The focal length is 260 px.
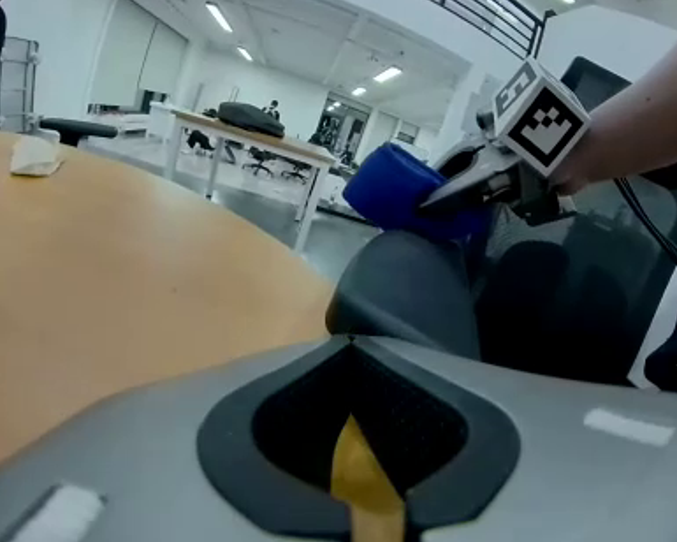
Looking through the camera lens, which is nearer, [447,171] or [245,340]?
[245,340]

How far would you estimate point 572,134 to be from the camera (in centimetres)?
15.5

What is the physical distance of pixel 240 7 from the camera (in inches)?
103.61

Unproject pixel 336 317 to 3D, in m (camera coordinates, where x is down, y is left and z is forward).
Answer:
(0.022, 0.001, 0.127)

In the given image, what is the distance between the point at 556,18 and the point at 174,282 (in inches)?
191.66

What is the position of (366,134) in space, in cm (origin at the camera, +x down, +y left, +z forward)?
(-248.8, -51.4, 440.2)

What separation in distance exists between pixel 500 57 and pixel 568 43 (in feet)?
3.146

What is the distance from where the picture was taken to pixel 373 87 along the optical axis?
386.1 centimetres

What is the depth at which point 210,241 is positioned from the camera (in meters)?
0.265

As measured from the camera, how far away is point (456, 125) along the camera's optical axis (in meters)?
2.416

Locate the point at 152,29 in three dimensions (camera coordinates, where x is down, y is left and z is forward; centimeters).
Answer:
(-456.9, 391.0, 327.7)

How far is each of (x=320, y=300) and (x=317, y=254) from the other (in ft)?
6.241

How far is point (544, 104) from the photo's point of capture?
0.486 feet

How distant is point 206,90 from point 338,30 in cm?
305.7

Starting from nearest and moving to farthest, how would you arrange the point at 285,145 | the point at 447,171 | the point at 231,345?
the point at 231,345 → the point at 447,171 → the point at 285,145

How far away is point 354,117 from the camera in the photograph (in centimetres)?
445.2

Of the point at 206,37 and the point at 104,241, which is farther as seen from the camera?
the point at 206,37

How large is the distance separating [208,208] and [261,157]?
5202mm

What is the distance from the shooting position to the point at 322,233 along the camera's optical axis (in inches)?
102.36

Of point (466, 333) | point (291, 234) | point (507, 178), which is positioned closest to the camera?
point (466, 333)

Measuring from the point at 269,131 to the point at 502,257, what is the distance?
1601 mm

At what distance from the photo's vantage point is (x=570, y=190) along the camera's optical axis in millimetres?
208

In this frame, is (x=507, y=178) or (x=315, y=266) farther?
(x=315, y=266)
